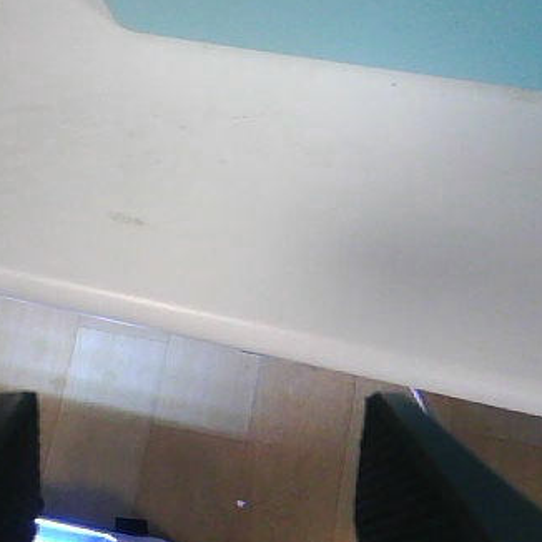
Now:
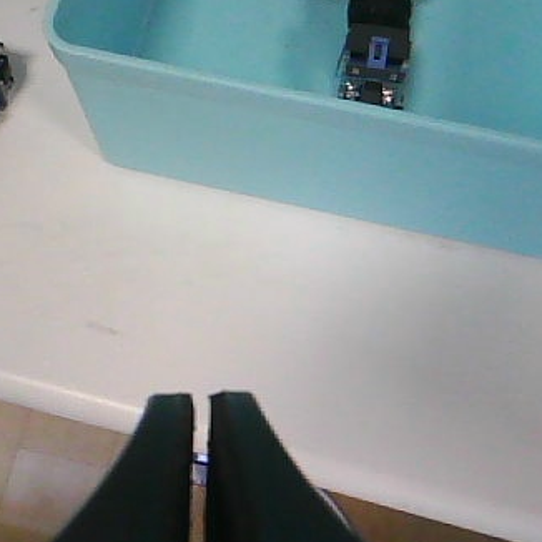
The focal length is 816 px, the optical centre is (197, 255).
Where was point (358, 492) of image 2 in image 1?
[423, 385]
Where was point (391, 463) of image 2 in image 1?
[460, 351]
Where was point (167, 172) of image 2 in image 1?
[189, 32]
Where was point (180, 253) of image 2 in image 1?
[210, 128]
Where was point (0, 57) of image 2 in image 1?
out of view
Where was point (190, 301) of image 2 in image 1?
[224, 183]
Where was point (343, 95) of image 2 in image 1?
out of view
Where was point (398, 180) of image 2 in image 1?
[464, 21]
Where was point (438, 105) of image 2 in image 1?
out of view
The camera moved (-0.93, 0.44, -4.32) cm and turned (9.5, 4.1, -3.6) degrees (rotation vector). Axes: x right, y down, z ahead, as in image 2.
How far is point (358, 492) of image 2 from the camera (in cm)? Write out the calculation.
In image 1: (423, 385)
Lens distortion: small
Corrected for the turn = (423, 385) rotated by (-9.5, -4.1, 3.6) degrees = (356, 538)
Parallax in y = 538 - 492 = 46 px
Pixels from centre = 538 - 255 = 283 px
Depth = (focal length × move down - pixels from centre × move ahead) / parallax = (816 × 0.44 - 283 × (-4.32)) / 46 = (359.04 - (-1222.56)) / 46 = 1581.6 / 46 = 34.4 cm
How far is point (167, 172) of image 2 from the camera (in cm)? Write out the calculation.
In image 1: (189, 32)
Lens distortion: small
Corrected for the turn = (189, 32) rotated by (-9.5, -4.1, 3.6) degrees = (141, 170)
Parallax in x = 141 - 167 = -26 px
Pixels from centre = 141 - 197 = -56 px
Depth = (focal length × move right - pixels from centre × move ahead) / parallax = (816 × (-0.93) - (-56) × (-4.32)) / (-26) = (-758.88 - 241.92) / (-26) = -1000.8 / (-26) = 38.5 cm
